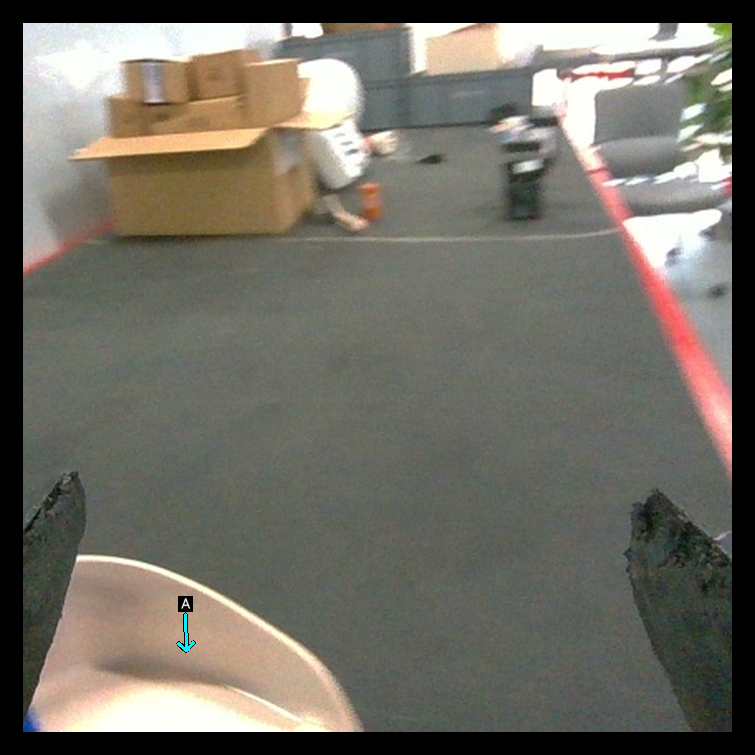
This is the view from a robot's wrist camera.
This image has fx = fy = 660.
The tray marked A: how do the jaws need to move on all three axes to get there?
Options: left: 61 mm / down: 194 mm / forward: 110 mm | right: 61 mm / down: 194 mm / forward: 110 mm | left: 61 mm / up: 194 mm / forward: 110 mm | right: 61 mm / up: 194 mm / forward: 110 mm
left: 61 mm / down: 194 mm / forward: 110 mm
